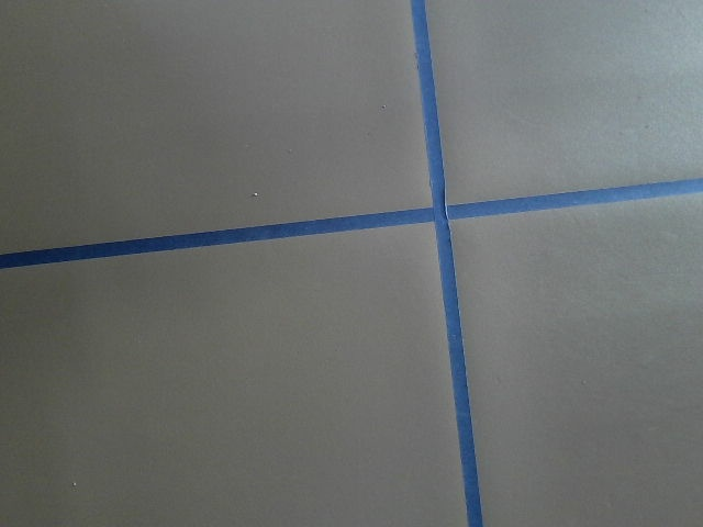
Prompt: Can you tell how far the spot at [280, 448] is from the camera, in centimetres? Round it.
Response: That's 36 cm.

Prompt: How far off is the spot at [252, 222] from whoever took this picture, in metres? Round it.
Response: 0.37 m or so.

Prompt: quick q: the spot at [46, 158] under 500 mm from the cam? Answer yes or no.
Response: Yes

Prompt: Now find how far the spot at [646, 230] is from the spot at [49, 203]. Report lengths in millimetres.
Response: Around 421 mm.

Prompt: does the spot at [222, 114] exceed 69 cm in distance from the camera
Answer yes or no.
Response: No

